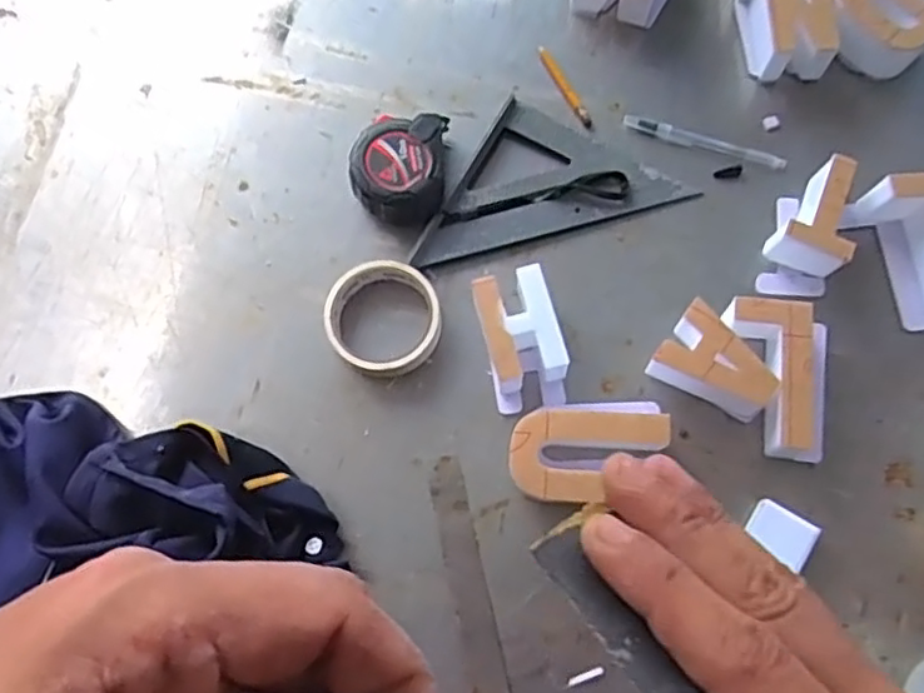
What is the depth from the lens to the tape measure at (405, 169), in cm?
65.9
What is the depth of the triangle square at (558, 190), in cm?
65.3
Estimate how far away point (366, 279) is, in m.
0.617
